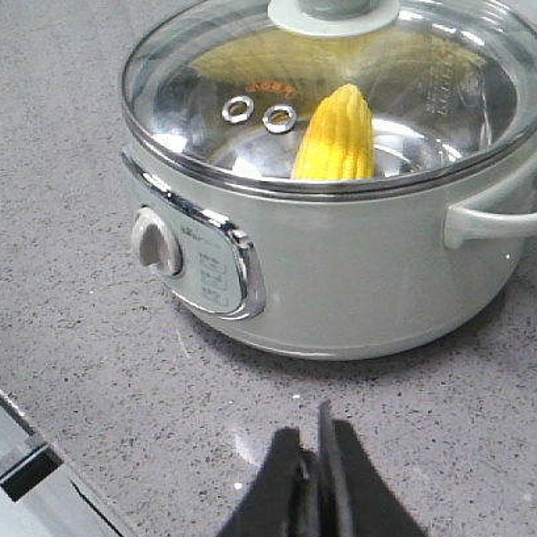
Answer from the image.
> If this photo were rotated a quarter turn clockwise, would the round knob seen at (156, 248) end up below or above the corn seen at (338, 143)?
above
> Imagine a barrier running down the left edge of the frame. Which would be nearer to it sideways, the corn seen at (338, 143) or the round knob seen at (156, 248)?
the round knob
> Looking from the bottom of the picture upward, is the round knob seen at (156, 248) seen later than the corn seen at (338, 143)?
no
